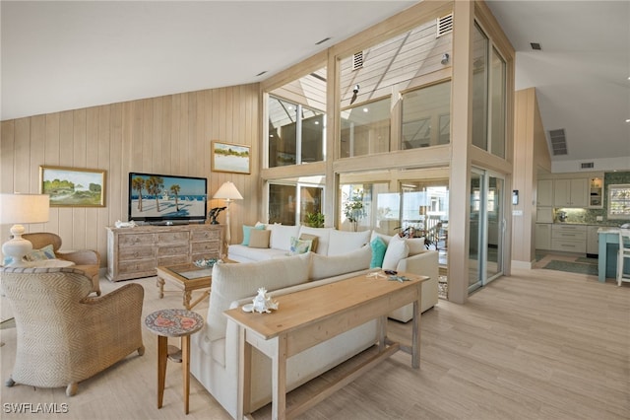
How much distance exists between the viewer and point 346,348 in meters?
2.40

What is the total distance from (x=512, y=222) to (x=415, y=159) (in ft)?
10.8

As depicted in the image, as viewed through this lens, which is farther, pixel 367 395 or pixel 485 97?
pixel 485 97

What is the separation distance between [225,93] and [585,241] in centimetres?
1022

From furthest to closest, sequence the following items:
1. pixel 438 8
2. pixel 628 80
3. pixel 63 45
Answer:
pixel 628 80 → pixel 438 8 → pixel 63 45

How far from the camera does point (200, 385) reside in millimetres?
2119

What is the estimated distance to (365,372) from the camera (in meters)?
2.21

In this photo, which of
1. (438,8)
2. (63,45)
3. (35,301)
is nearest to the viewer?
(35,301)

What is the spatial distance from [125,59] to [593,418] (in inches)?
195

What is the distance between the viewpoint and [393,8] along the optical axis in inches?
179

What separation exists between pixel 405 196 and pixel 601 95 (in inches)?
187

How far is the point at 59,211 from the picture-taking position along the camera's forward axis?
4.73 meters

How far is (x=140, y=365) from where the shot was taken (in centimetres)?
238

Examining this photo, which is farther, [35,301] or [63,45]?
[63,45]

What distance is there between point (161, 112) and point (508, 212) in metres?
6.94

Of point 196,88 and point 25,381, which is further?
point 196,88

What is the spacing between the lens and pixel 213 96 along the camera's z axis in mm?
6469

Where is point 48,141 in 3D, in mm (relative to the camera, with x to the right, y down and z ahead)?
(-4144, -1065, 4586)

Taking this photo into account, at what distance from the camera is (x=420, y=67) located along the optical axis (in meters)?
4.93

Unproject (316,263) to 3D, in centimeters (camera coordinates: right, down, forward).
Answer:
(1, 44, 239)

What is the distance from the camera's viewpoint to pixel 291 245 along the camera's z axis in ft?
16.0

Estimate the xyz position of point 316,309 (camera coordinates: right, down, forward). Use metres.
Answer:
(0.01, 0.56, 1.67)

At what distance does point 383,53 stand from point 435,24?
1.02 m
